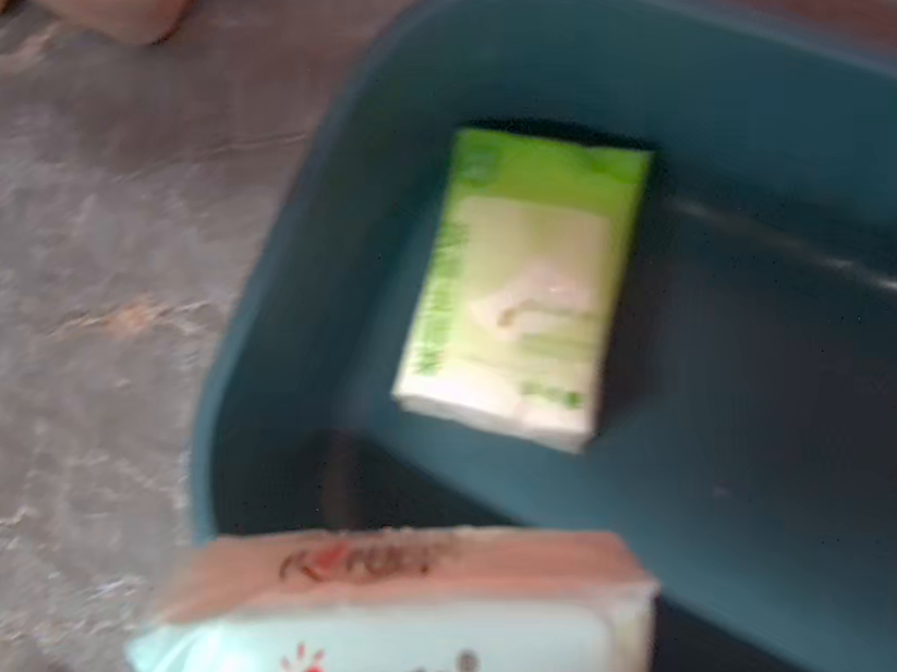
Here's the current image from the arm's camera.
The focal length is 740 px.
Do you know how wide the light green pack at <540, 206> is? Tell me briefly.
1.9 inches or so.
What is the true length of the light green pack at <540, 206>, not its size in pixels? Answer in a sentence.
I'd guess 2.9 inches.
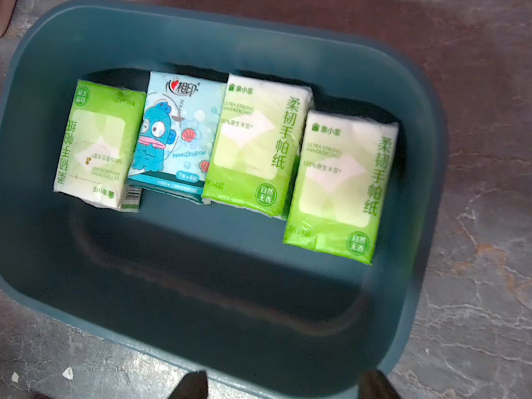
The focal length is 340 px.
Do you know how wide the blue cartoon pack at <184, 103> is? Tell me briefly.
1.9 inches or so.
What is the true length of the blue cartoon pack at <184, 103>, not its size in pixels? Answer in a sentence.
I'd guess 2.7 inches.
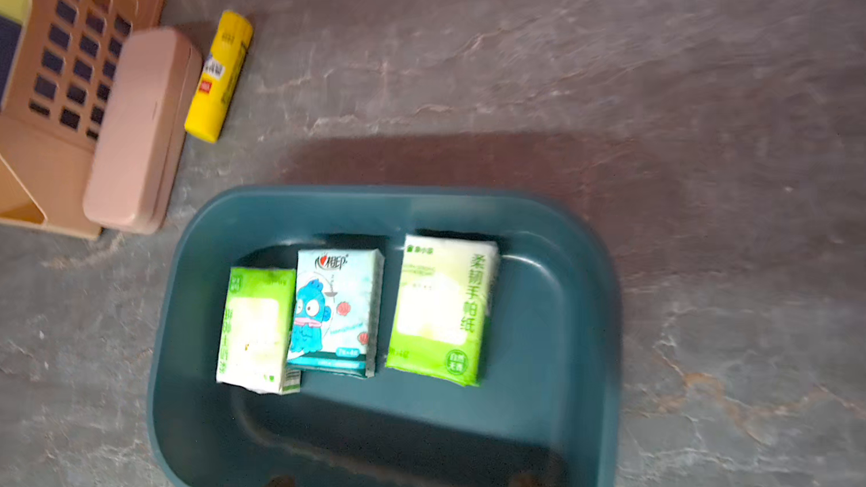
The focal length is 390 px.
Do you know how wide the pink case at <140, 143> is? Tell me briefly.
2.8 inches or so.
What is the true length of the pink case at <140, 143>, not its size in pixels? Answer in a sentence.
I'd guess 6.5 inches.
